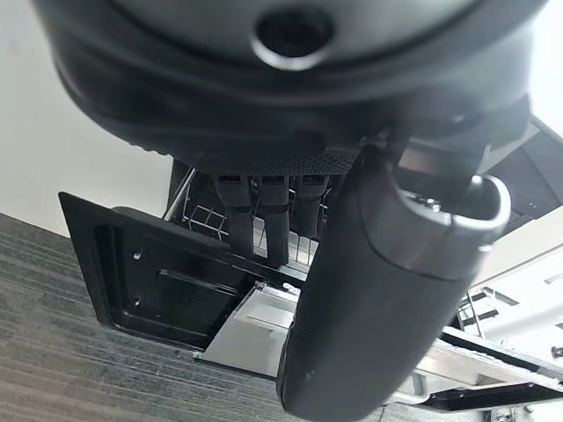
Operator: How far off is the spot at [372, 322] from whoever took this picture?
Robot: 0.062 m.
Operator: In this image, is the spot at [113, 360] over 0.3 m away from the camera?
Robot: Yes.
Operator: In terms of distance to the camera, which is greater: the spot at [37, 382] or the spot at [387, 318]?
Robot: The spot at [37, 382].
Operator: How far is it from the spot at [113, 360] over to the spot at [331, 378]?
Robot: 0.640 m.
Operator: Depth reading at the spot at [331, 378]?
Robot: 0.072 m.
